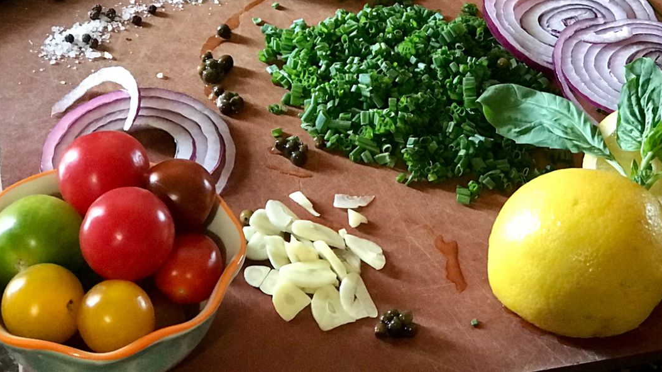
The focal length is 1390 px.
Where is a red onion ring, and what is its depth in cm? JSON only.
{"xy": [151, 114], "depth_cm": 59.9}
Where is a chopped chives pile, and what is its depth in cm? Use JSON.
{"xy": [405, 90], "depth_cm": 60.3}
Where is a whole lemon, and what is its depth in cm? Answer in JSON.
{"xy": [583, 252], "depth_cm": 48.9}
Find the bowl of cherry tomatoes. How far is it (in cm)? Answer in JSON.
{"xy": [101, 259], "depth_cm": 47.5}
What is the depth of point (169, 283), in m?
0.488
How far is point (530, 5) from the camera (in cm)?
67.0
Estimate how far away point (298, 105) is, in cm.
61.6
